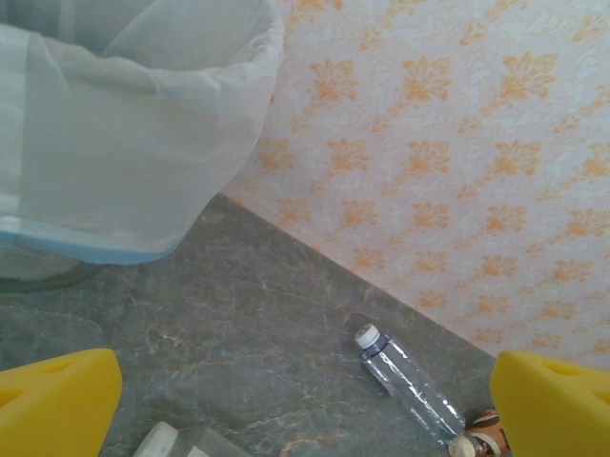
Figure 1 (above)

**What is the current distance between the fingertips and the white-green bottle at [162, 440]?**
About 0.273 m

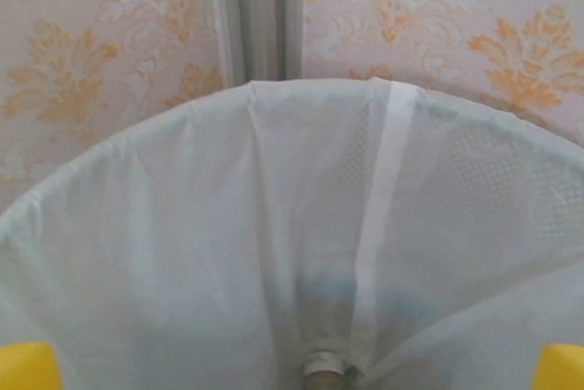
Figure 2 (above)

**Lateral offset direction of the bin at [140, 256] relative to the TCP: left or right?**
Left

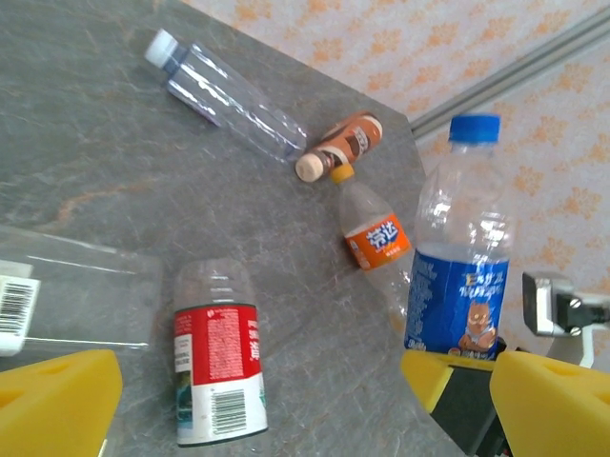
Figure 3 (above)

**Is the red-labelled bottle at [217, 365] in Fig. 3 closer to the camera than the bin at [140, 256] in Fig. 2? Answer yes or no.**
No

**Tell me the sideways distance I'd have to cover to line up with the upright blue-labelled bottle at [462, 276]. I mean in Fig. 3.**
Right 0.103 m

